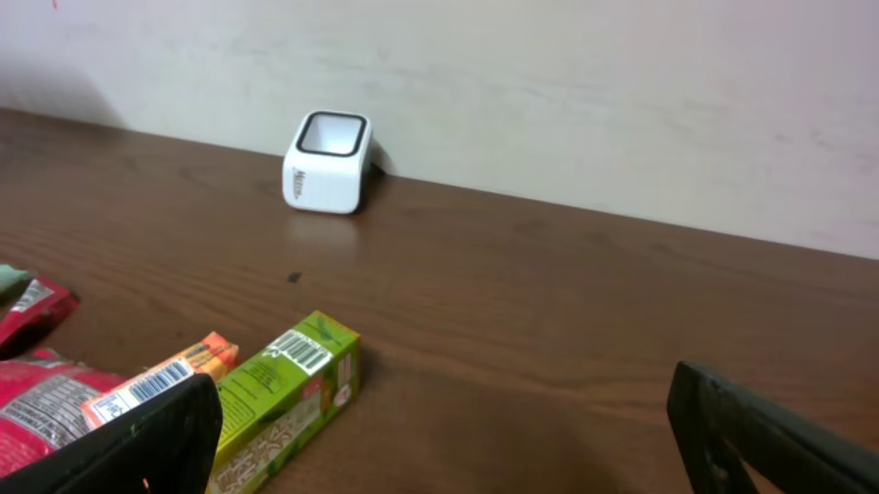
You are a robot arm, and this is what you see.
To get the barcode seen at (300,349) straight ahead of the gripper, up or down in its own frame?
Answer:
down
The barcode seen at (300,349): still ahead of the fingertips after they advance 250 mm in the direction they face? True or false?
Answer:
false
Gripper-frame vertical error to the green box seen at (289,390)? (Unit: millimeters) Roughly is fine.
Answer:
down 90 mm
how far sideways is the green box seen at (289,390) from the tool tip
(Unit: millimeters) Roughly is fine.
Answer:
left 75 mm
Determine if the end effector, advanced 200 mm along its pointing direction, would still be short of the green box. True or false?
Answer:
false
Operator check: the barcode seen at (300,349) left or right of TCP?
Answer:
left
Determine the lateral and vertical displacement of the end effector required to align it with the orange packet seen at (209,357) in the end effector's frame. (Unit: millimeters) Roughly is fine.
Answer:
left 124 mm, down 85 mm
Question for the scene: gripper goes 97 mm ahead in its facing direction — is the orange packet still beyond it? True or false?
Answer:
true
